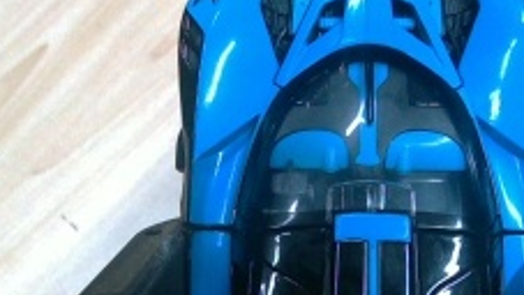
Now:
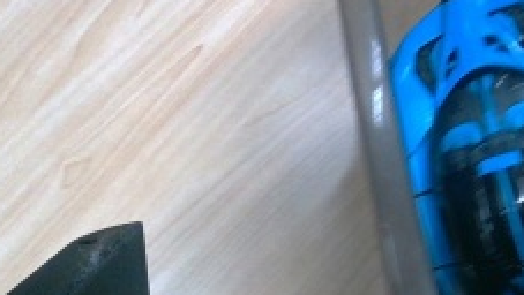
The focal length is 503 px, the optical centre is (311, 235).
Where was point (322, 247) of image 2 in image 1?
hidden
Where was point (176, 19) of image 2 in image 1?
out of view
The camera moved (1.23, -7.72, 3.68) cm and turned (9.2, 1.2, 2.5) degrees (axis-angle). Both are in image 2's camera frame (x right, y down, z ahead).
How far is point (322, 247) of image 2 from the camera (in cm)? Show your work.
Same point in image 1: hidden, so can't triangulate
Depth by eye ≈ 25.2 cm
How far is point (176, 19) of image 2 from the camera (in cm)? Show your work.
Same point in image 1: out of view, so can't triangulate
Depth by eye ≈ 30.2 cm
